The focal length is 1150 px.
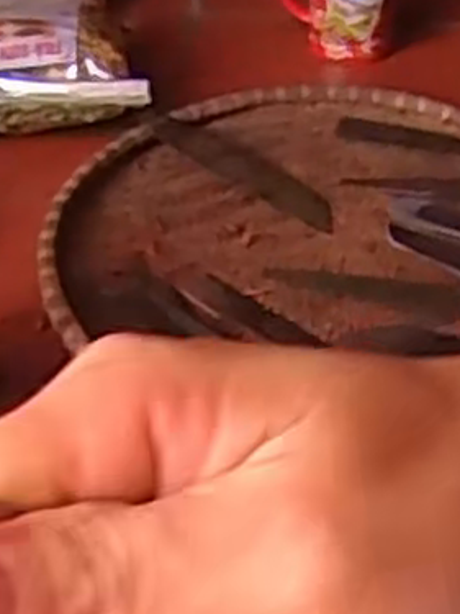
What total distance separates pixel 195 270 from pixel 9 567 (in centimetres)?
56.2

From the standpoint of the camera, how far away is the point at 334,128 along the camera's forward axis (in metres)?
0.820

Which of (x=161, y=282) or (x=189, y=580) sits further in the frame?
(x=161, y=282)

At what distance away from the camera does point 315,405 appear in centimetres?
18.1

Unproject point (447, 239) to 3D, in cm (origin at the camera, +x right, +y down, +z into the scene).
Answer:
(13.8, -4.2, 72.8)

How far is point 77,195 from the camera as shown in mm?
742

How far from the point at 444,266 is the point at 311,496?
55.6 centimetres

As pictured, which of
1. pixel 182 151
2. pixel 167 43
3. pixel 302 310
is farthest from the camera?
pixel 167 43

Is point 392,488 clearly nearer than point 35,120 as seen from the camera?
Yes

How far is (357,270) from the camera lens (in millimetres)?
713

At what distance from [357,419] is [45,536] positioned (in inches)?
1.92

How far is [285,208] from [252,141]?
7.9cm

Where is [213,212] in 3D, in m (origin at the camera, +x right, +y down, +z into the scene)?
(-0.011, -0.062, 0.760)

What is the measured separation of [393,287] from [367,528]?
52.9cm

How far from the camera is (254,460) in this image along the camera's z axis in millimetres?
177

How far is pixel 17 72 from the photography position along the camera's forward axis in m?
0.805

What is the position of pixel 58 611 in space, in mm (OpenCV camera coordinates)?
(-23, 40, 164)

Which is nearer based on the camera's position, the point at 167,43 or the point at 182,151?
the point at 182,151

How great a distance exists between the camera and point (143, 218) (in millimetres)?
762

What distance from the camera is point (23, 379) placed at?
26.35 inches

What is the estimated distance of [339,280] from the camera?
0.697 m

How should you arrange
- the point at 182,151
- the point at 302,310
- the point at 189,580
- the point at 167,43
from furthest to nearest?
the point at 167,43
the point at 182,151
the point at 302,310
the point at 189,580

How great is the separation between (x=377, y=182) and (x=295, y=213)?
0.063 metres
